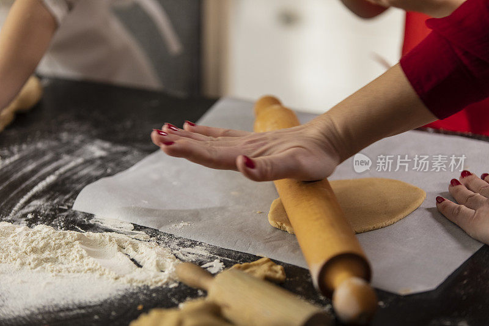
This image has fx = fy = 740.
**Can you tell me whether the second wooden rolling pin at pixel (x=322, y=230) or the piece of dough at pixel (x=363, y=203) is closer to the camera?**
the second wooden rolling pin

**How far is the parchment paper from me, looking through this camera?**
roughly 754 millimeters

